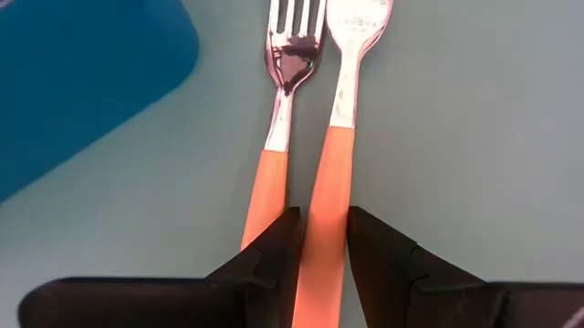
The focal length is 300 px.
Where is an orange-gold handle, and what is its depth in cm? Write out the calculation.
Location: (268, 192)
Edge pixels: (251, 198), (283, 205)
Apparent size = sqrt((283 - 251)^2 + (205 - 198)^2) = 33 px
True size: about 1.2 cm
Depth = focal length * true size / apparent size = 300 * 1.2 / 33 = 10.9 cm
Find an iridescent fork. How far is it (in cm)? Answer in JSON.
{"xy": [293, 49], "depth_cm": 11.7}
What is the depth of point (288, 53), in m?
0.117
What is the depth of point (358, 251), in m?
0.090
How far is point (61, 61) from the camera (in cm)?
7.6
